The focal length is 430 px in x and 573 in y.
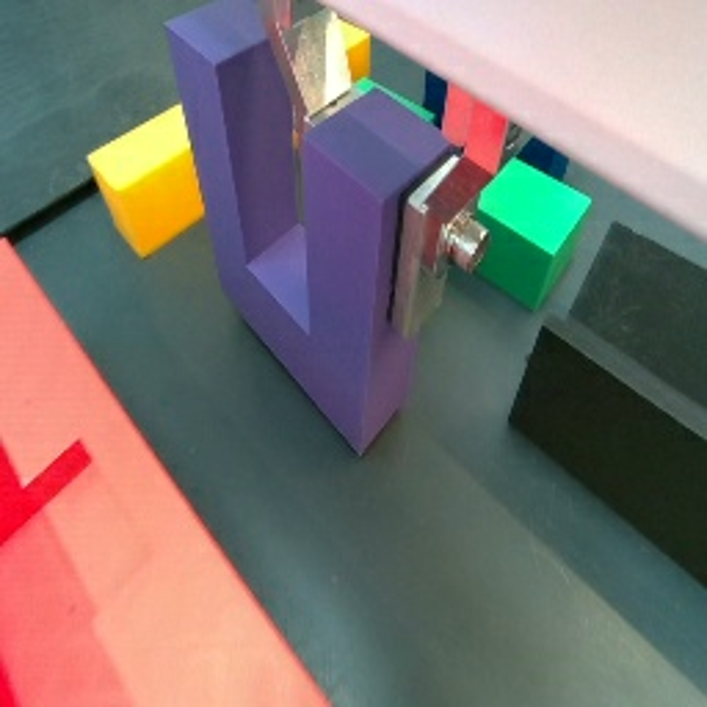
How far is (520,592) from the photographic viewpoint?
0.521ft

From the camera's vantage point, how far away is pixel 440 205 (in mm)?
118

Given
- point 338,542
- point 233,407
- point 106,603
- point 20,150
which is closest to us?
point 106,603

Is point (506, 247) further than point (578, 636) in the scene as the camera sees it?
Yes

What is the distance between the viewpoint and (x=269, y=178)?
0.189 metres

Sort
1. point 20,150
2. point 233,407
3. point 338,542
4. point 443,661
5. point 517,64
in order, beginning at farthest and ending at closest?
1. point 20,150
2. point 233,407
3. point 338,542
4. point 443,661
5. point 517,64

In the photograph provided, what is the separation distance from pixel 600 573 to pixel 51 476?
7.52 inches

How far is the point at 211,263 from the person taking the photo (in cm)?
25.0

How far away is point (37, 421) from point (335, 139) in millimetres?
114

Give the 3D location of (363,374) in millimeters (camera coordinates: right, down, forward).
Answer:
(7, 5, 164)

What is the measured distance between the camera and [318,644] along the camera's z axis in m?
0.152

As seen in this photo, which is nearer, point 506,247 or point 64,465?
point 64,465

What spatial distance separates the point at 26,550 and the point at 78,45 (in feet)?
0.799

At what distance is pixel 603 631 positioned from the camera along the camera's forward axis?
152 mm

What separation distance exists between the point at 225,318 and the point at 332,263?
0.102 metres

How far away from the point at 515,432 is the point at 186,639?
14.6cm

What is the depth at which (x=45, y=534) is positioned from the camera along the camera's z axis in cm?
16.4

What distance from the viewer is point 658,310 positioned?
19.5cm

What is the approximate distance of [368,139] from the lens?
128 millimetres

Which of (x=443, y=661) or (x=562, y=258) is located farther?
(x=562, y=258)

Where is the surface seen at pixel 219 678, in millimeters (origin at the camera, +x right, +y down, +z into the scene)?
(-29, 56, 99)

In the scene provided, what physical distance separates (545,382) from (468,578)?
6.4cm

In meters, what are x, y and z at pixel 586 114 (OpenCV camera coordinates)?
(0.035, -0.026, 0.062)
